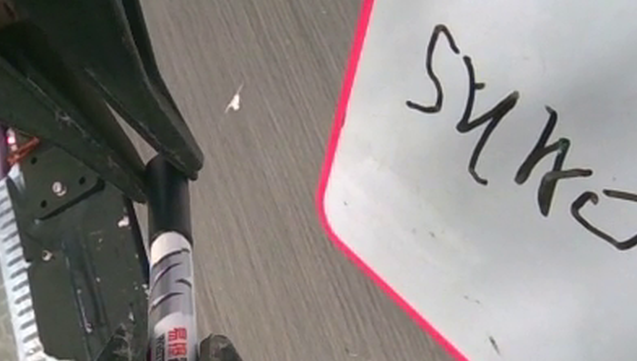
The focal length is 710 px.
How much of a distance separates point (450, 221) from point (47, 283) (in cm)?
31.9

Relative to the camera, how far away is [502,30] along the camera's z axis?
291 millimetres

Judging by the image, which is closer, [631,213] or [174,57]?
[631,213]

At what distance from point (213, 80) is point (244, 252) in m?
0.130

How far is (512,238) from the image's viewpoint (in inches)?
12.65

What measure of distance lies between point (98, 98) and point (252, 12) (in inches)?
14.16

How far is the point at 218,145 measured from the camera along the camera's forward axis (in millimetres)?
490

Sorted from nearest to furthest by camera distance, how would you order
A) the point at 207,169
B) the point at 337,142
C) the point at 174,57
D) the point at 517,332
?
the point at 517,332
the point at 337,142
the point at 207,169
the point at 174,57

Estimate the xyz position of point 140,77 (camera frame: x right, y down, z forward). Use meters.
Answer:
(-0.040, -0.023, 0.158)

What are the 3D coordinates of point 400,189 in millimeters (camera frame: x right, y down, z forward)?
(39, 5, 364)

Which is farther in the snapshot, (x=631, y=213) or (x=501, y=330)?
(x=501, y=330)

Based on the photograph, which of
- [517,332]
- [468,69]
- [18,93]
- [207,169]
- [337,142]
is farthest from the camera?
[207,169]

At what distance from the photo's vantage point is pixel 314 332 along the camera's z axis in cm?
42.9

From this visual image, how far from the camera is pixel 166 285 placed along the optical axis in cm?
14.7

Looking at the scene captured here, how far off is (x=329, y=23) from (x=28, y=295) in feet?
0.979

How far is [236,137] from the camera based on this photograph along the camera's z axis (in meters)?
0.487

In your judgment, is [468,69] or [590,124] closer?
[590,124]

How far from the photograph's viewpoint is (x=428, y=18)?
0.314 meters

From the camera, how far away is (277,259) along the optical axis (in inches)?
17.77

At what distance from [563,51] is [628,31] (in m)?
0.023

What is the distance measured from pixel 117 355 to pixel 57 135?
0.063 meters

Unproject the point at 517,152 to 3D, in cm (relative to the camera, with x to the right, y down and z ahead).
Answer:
(7.8, -1.0, 30.4)

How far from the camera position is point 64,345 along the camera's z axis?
0.488 meters
